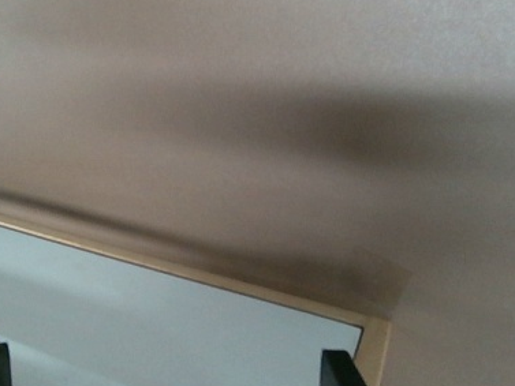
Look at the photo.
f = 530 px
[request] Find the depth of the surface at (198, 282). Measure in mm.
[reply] 274
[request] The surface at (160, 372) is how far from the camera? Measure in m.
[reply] 0.208
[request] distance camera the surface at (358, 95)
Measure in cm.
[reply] 24.0
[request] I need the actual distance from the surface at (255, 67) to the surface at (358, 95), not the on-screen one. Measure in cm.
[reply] 5.0
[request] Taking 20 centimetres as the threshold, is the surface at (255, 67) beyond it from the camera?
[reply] yes
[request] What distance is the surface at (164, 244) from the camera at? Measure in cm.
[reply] 29.5
